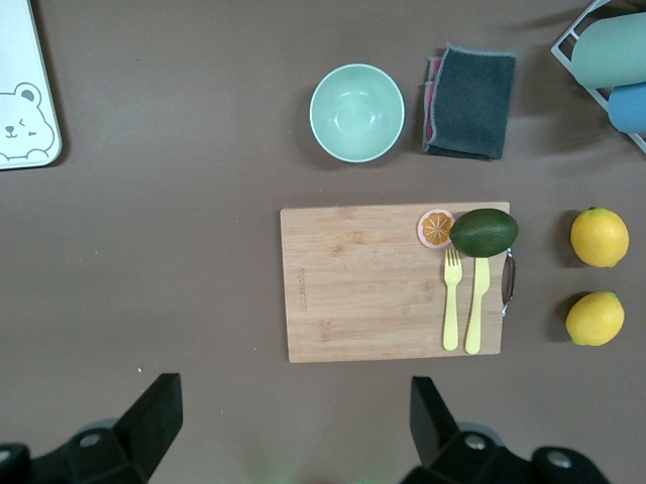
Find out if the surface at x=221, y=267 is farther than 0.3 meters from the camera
yes
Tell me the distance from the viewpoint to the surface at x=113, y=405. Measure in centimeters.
62.8 centimeters
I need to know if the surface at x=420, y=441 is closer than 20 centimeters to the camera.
yes
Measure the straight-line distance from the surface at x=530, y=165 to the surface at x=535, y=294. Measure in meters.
0.196 meters
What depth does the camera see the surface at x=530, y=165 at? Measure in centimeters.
55.6 centimeters
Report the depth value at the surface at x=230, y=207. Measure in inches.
22.3 inches
